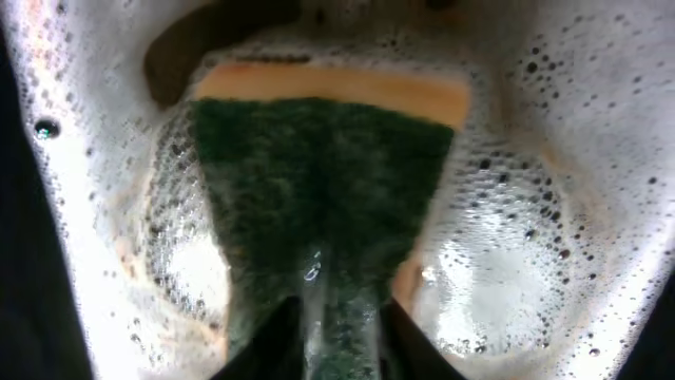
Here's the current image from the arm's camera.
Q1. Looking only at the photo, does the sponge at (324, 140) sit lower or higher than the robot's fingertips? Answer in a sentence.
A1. The sponge at (324, 140) is higher in the photo.

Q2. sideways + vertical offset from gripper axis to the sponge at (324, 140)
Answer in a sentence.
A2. To face the sponge at (324, 140) head-on, the hand should translate 0.3 centimetres left and 4.6 centimetres up.

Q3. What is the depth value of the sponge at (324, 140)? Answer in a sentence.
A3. The camera sees the sponge at (324, 140) at a depth of 8.3 centimetres.

